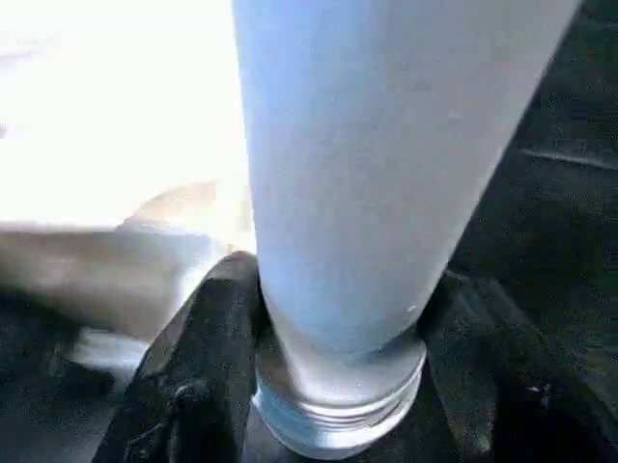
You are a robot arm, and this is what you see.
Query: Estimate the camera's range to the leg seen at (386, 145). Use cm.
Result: 5.1 cm
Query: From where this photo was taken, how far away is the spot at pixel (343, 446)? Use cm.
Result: 10.5 cm
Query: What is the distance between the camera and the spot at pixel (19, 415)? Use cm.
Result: 13.6 cm
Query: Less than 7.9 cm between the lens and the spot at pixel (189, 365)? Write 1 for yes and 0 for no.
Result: 1
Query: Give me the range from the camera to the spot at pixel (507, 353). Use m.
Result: 0.067 m
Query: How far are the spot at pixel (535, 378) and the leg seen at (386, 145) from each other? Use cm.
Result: 4.7 cm
